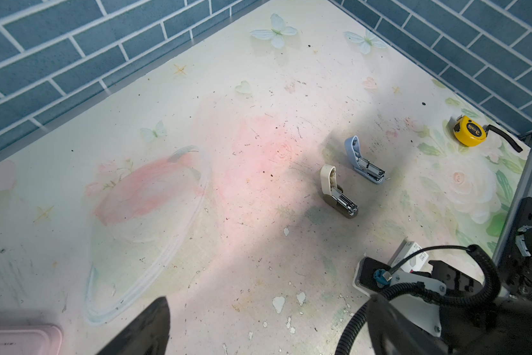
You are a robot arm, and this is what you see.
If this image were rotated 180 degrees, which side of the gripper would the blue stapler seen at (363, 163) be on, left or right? left
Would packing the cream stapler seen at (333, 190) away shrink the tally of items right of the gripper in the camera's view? yes
